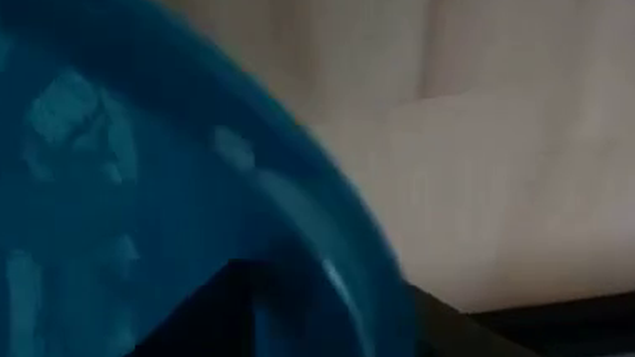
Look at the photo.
Question: I need to know: is the spot at x=357, y=10 over 2.4 inches from the camera?
Answer: yes

Question: If I'm looking through this camera, how far away is the spot at x=322, y=29?
Answer: 3.7 inches

Question: I'd like to know which is nearer the camera: the spot at x=372, y=274 or the spot at x=584, y=179.
Answer: the spot at x=372, y=274

Question: distance from camera to the spot at x=282, y=75?
Answer: 3.9 inches

Question: Given 5 inches, is the spot at x=459, y=342 nearer the camera than that?
Answer: yes

